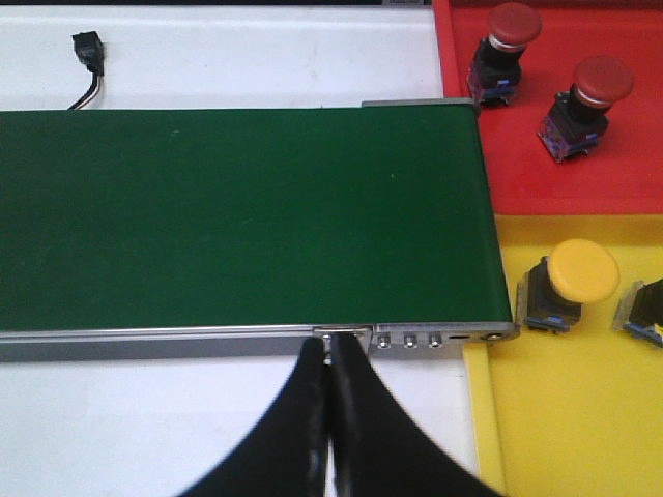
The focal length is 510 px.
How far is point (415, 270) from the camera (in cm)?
29.1
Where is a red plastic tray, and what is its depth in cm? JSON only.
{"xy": [617, 180], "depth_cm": 38.9}
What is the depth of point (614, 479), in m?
0.303
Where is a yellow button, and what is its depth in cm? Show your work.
Location: (583, 271)
Endpoints: (548, 271), (617, 271)
Apparent size = 617 − 548 = 69 px
Physical size ≈ 3.7 cm
Distance = focal length × physical size / apparent size = 510 × 3.7 / 69 = 27.3 cm
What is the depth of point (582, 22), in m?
0.460
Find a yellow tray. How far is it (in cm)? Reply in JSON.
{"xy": [567, 406], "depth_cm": 32.1}
